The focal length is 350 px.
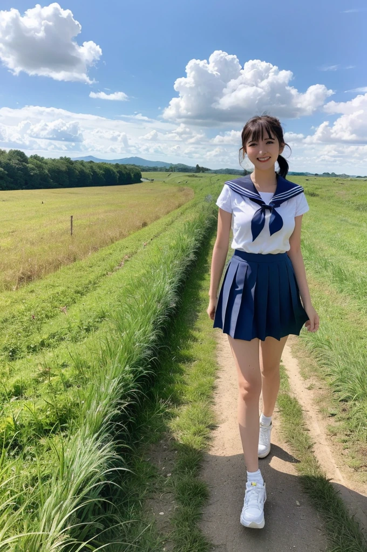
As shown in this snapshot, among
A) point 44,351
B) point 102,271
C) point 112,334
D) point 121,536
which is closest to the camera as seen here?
point 121,536

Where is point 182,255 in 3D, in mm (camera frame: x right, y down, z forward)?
(-19, -481, 8180)

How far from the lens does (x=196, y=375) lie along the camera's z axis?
4.21 m

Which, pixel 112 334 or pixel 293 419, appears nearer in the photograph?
pixel 293 419

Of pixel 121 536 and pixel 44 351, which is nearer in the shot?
pixel 121 536

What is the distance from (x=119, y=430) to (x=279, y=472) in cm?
128

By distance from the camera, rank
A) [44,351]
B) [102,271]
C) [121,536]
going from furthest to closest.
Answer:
[102,271] → [44,351] → [121,536]

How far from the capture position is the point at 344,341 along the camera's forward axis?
438 cm

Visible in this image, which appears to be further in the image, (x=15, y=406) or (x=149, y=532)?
(x=15, y=406)

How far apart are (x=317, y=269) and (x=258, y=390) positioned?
627cm

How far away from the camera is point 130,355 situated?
11.8 ft

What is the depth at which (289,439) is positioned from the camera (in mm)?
3049

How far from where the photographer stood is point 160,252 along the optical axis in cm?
906

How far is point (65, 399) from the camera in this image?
120 inches

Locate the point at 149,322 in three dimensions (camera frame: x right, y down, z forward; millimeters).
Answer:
(-427, 581, 4398)

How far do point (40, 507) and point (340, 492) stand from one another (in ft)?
6.47

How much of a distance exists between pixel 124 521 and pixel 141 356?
163 cm

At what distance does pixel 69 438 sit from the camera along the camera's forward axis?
2.61 m

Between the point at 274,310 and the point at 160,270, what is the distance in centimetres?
458

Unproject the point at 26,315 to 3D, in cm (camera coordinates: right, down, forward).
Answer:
(-292, 74, 656)

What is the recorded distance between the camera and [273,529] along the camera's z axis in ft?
7.25

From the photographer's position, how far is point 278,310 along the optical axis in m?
2.39

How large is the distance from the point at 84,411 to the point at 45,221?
21.4 meters
